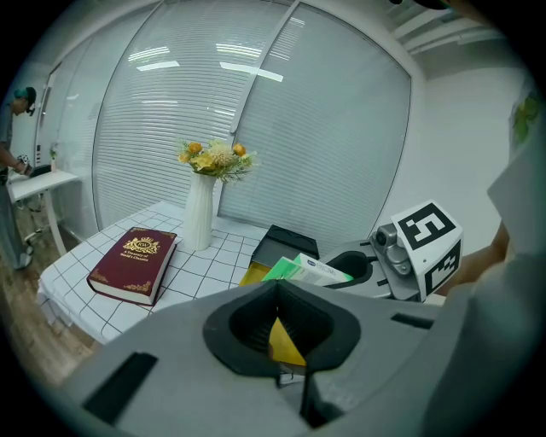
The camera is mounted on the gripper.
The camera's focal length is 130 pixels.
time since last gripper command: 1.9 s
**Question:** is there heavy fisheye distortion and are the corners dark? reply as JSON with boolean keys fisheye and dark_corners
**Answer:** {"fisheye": true, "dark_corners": true}

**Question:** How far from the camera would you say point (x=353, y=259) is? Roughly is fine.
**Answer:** Roughly 16cm from the viewpoint.

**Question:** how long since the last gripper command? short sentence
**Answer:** The last gripper command was 1.9 s ago.

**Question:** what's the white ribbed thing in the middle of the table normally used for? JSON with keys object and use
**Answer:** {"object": "vase", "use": "holding flowers"}

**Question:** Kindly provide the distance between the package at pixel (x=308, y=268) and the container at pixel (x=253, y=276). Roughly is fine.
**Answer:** I get 26cm.

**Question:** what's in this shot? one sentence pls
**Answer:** A fisheye view over a grey gripper shows a table with a grid-patterned cloth holding a dark red book, a white vase of flowers and some boxes, with closed blinds behind and a person at the far left.

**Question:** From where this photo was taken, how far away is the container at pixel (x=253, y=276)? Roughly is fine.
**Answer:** Somewhere near 35cm.

